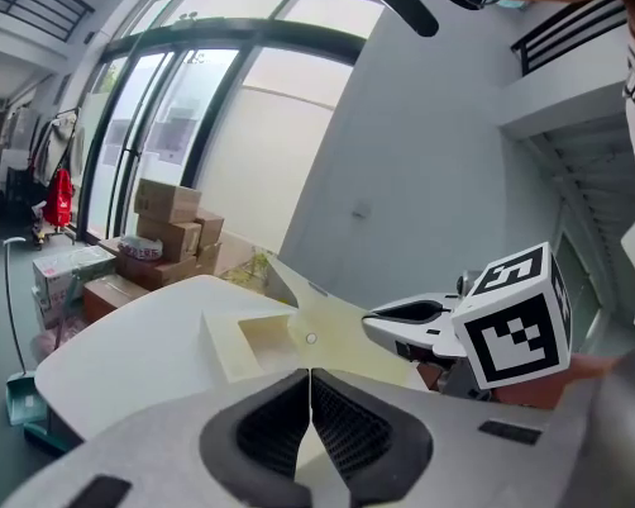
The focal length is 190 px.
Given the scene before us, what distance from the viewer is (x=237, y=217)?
4.871ft

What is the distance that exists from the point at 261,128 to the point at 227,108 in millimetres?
387

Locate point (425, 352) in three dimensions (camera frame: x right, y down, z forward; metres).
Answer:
(0.094, 0.082, 0.139)

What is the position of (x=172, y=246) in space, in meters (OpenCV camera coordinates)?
(-0.672, -0.051, 0.763)

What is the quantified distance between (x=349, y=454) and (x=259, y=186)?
5.214 ft

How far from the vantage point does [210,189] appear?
1448 mm

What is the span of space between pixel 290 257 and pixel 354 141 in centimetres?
81.6

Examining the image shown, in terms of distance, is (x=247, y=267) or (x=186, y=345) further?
(x=247, y=267)

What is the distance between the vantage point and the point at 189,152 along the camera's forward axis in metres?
1.350

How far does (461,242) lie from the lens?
1.181m

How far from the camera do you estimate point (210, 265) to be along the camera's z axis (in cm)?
122.0

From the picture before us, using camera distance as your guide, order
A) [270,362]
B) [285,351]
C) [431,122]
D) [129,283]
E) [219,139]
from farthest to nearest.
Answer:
[219,139]
[431,122]
[129,283]
[285,351]
[270,362]

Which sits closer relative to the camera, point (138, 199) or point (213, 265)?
point (138, 199)

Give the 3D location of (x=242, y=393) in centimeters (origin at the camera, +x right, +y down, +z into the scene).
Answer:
(-3.1, 5.7, 6.3)

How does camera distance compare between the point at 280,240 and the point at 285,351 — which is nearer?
the point at 285,351

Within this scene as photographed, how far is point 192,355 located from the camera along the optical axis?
28.5 cm

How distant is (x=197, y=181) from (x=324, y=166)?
1.088m

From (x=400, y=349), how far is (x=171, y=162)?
2039mm

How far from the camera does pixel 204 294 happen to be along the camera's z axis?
0.506 meters

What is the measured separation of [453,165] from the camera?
112.0cm

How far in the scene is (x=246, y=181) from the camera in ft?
4.734

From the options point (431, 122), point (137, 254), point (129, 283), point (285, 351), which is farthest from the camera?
point (431, 122)

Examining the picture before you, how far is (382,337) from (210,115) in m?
1.927
